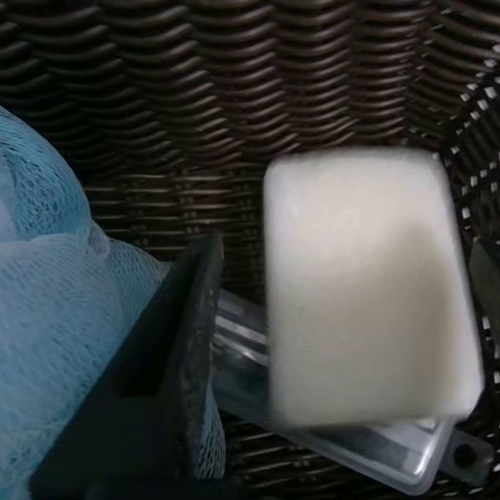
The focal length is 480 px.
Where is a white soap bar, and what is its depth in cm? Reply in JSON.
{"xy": [374, 346], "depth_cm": 14.9}
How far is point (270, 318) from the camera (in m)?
0.154
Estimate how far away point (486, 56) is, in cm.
14.7
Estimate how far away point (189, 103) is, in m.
0.156
